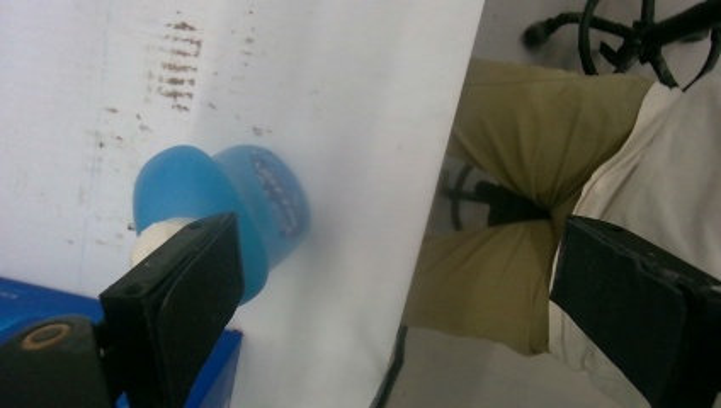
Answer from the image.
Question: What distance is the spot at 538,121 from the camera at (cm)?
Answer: That's 43.6 cm.

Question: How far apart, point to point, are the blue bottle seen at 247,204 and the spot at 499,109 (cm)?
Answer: Around 36.1 cm.

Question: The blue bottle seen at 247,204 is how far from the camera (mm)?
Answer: Close to 181 mm.

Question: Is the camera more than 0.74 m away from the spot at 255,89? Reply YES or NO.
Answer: NO

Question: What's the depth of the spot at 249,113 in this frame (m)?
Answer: Close to 0.317 m.

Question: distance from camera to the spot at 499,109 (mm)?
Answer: Maybe 442 mm.

